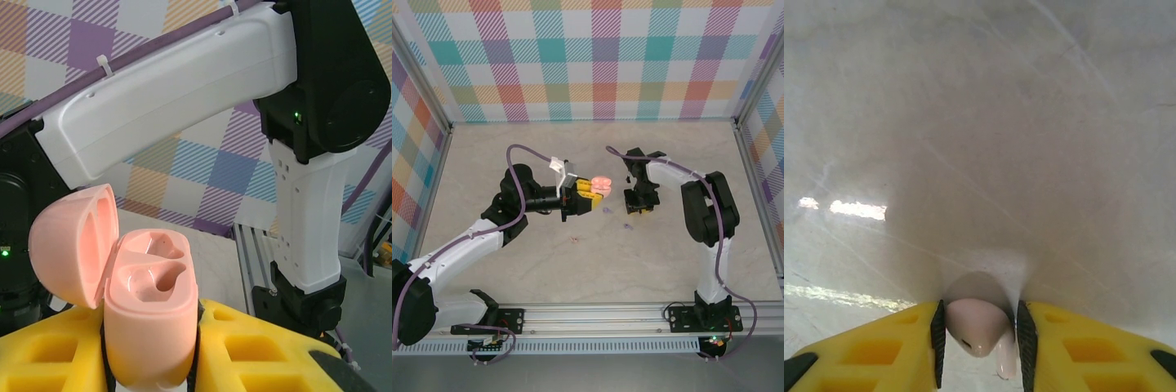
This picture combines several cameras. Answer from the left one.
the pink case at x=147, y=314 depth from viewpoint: 6.0 cm
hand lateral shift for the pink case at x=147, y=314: Left: 0.1 cm
